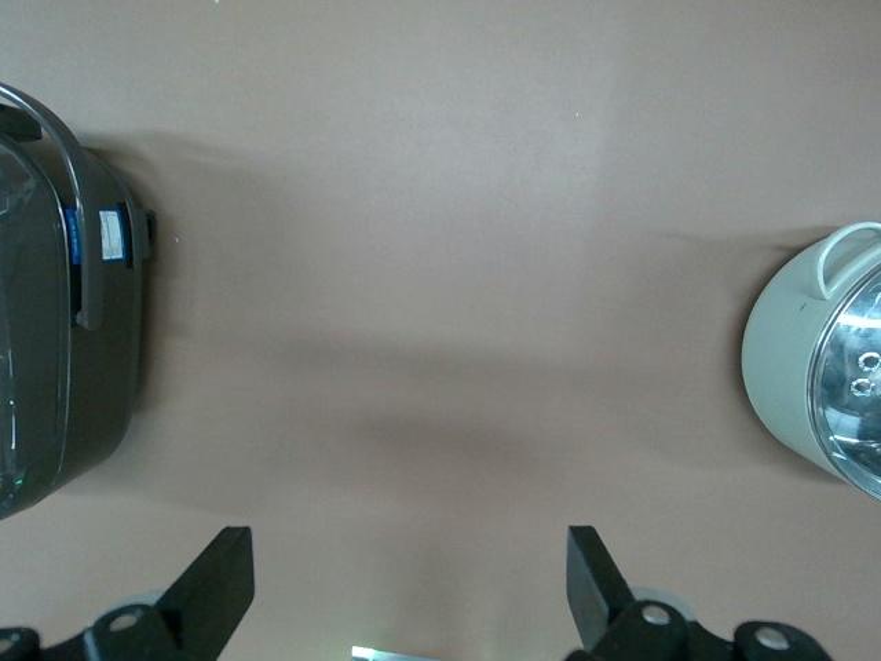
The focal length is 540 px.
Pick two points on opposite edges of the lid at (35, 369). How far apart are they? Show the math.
Physical span: about 29.0 cm
Edges: (35, 167), (35, 499)
Span in pixels = 499 - 167 = 332 px
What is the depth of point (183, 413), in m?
0.613
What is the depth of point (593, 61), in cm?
52.2
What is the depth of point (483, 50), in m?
0.526
